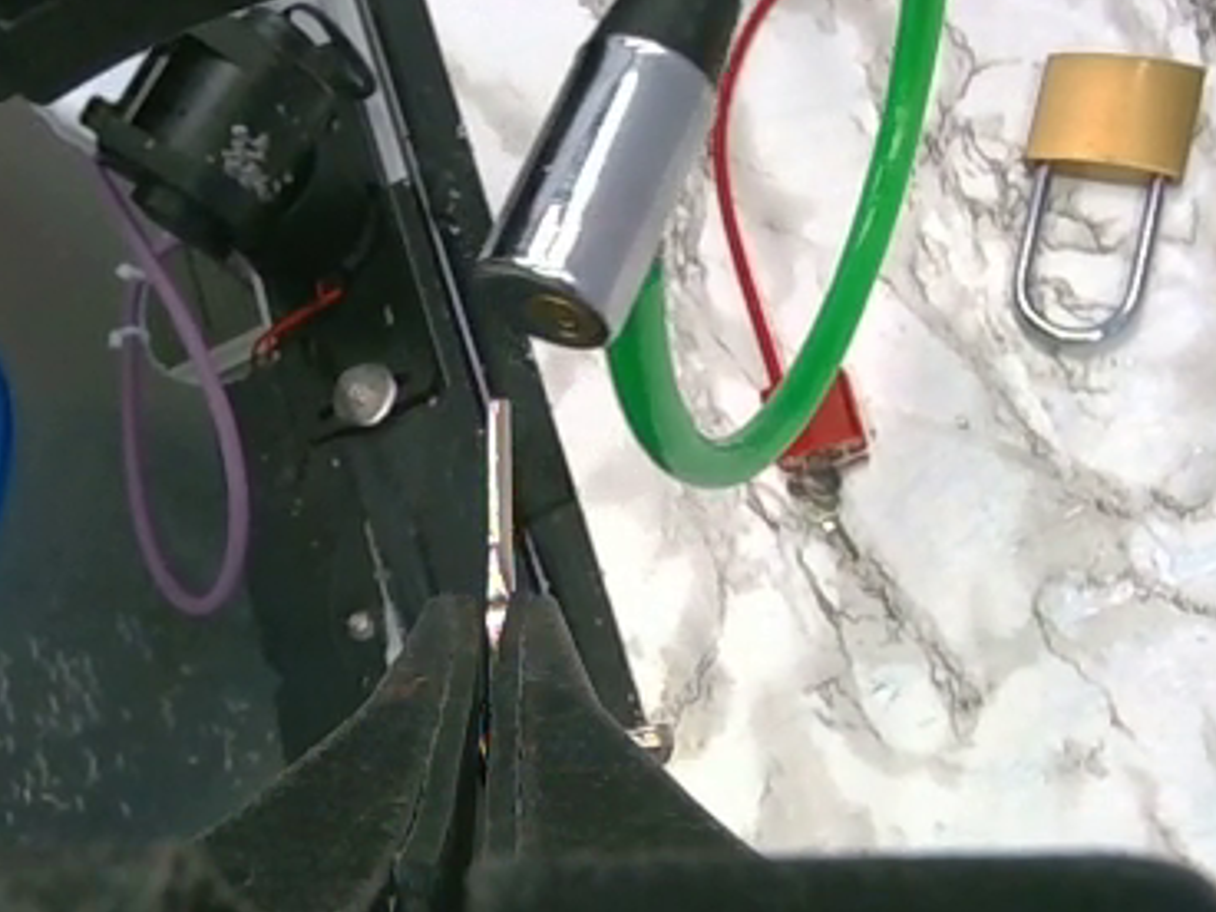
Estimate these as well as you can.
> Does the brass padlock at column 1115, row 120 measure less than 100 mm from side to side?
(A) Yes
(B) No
(A)
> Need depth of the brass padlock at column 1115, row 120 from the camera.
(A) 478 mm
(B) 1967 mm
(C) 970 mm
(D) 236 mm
(A)
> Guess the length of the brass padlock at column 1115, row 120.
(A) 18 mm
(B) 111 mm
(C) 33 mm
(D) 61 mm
(B)
